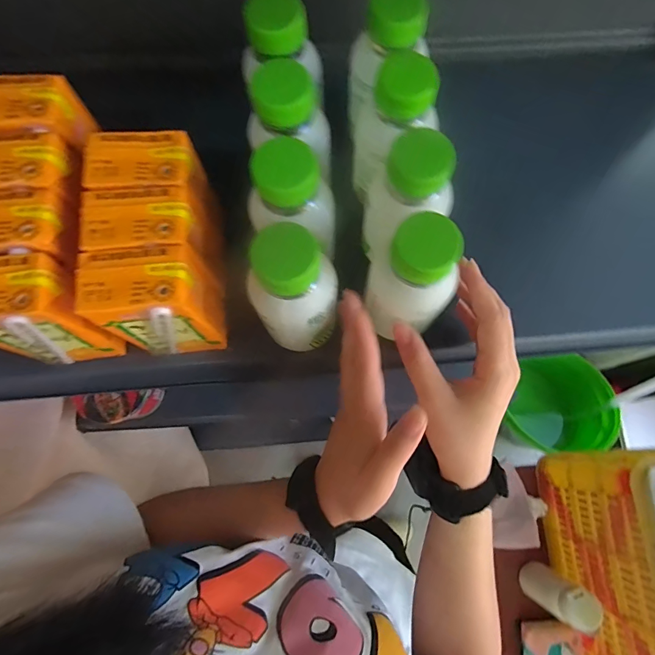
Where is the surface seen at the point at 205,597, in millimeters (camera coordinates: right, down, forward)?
(-73, 164, 247)

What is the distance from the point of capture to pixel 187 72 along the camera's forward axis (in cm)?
48.6

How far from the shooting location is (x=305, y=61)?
315 millimetres

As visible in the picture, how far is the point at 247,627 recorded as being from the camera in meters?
0.240

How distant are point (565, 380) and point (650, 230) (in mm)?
1004

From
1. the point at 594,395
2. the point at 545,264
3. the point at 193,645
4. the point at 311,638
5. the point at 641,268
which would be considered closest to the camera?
the point at 193,645

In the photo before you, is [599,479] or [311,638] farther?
[599,479]

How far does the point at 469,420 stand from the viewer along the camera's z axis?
10.85 inches

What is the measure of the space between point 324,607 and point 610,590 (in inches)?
26.11

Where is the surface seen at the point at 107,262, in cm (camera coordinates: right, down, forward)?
(-13.4, -4.0, 26.0)

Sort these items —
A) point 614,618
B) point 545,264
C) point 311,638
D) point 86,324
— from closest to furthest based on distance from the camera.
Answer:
point 311,638 → point 86,324 → point 545,264 → point 614,618

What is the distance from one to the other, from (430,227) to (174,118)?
0.411m

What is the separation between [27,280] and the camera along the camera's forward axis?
262mm

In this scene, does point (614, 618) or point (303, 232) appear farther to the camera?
point (614, 618)

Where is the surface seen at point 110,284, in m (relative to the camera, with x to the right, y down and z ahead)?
(-0.131, -0.026, 0.258)

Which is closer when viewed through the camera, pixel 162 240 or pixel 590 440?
pixel 162 240

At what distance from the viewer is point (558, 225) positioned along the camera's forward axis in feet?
1.848

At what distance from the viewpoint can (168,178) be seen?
279mm

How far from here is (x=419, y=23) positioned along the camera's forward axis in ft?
0.953

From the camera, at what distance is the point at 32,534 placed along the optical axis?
0.284 metres

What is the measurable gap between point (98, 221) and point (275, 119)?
0.132 meters

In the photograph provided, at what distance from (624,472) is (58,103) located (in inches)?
33.33

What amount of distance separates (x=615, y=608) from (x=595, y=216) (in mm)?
634
